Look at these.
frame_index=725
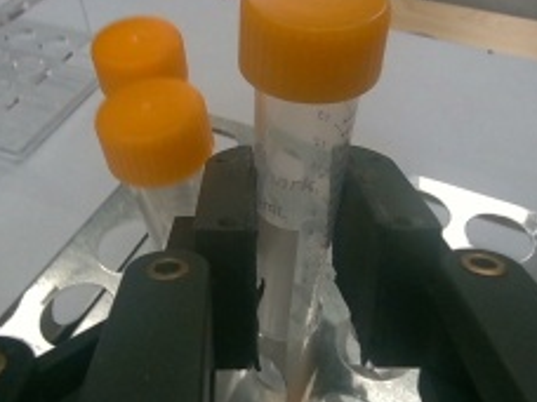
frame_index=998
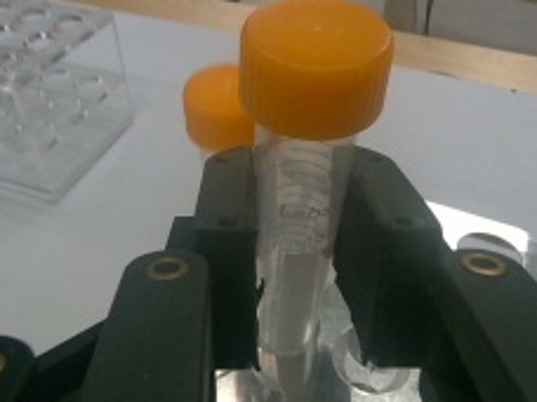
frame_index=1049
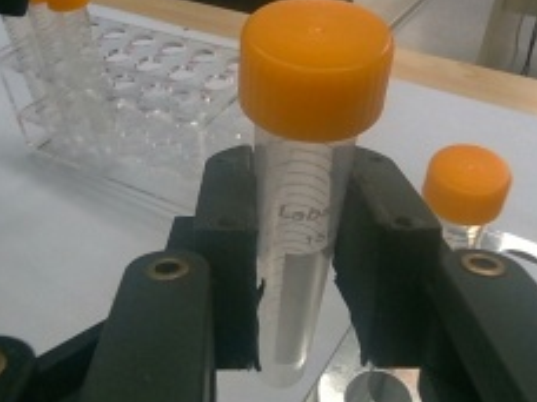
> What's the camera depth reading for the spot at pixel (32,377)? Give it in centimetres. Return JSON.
{"result_cm": 5.6}
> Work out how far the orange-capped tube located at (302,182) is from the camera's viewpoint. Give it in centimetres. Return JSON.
{"result_cm": 7.7}
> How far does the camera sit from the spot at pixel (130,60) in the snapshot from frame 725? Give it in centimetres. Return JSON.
{"result_cm": 10.9}
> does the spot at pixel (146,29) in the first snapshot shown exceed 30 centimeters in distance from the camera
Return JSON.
{"result": false}
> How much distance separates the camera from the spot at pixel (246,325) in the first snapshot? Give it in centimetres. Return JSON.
{"result_cm": 7.9}
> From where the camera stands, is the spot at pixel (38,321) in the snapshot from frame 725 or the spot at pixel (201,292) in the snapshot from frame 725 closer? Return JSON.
{"result": "spot at pixel (201,292) in the snapshot from frame 725"}
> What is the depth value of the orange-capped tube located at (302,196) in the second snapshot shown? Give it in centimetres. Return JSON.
{"result_cm": 7.8}
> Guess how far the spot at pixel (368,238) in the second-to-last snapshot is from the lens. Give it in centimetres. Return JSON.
{"result_cm": 8.0}
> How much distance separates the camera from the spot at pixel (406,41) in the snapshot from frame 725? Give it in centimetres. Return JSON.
{"result_cm": 36.0}
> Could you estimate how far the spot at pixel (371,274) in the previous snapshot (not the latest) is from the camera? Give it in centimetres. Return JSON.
{"result_cm": 8.0}
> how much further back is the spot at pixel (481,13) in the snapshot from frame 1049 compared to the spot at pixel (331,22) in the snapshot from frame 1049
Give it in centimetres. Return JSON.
{"result_cm": 224.5}
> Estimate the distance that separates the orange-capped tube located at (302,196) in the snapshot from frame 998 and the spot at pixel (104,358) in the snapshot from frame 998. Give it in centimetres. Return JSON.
{"result_cm": 3.7}
